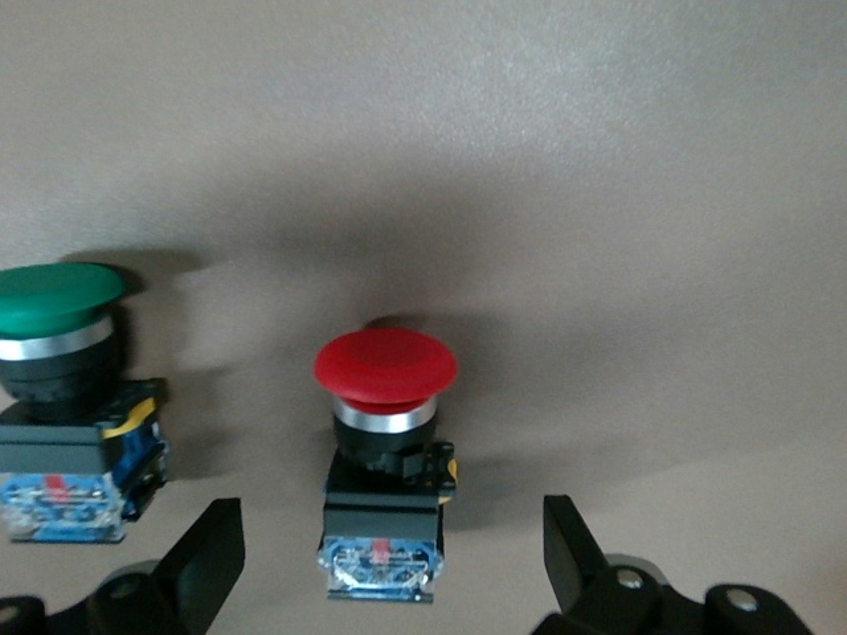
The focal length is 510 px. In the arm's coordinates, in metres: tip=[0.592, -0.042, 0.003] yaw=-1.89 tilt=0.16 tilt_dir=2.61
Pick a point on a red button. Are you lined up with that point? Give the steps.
Red button: pixel (384, 450)
Going straight down, the gripper lands at: (392, 505)
Gap right in the image ≈ 0.000 m
Gap up in the image ≈ 0.028 m
Image right, in the arm's axes = (cos(yaw), sin(yaw)) = (cos(-1.89), sin(-1.89)) = (-0.314, -0.949)
Image up, in the arm's axes = (-sin(yaw), cos(yaw)) = (0.949, -0.314)
Move = gap right · image right + gap up · image up = 0.000 · (-0.314, -0.949) + 0.028 · (0.949, -0.314) = (0.027, -0.009) m
Goal = tip + move = (0.592, -0.042) + (0.027, -0.009) = (0.619, -0.051) m
Distance to move = √(0.027² + (-0.009)²) = 0.028 m
Lined up (within 0.02 m)? 0.028 ≥ 0.02, so no
